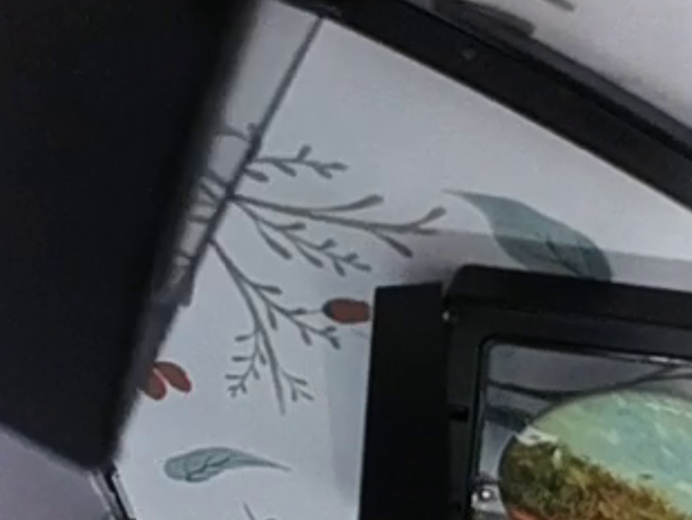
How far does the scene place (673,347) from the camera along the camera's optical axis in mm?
100

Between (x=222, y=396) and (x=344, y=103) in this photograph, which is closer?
(x=344, y=103)

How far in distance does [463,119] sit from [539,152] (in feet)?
0.04

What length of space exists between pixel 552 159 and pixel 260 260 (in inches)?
2.01

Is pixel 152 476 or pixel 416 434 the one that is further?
pixel 152 476

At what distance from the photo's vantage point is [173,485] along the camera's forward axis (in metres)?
0.17

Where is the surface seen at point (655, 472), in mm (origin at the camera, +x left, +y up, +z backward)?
(-46, -32, -104)

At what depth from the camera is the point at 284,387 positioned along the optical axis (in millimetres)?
141

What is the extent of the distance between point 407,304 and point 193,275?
4.2 centimetres

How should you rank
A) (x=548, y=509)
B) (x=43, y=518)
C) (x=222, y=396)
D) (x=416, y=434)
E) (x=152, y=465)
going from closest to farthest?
(x=416, y=434), (x=548, y=509), (x=222, y=396), (x=152, y=465), (x=43, y=518)

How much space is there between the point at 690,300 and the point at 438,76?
0.05 metres

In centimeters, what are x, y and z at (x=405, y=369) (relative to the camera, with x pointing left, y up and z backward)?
(-0.8, -1.4, -9.8)

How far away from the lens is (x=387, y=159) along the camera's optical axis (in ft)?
0.36

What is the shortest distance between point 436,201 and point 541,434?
3.8cm

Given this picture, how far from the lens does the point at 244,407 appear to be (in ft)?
0.48

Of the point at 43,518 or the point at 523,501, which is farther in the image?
the point at 43,518

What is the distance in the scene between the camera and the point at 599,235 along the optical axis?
106 millimetres

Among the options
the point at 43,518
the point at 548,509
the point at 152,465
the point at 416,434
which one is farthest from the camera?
the point at 43,518

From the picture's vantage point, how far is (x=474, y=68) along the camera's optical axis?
0.292 feet

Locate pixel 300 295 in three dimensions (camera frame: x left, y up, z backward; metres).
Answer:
(0.008, -0.006, -0.128)

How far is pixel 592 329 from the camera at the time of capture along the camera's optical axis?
10.3cm

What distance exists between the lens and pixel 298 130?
11.2cm

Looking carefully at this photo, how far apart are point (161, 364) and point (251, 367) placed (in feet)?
0.07
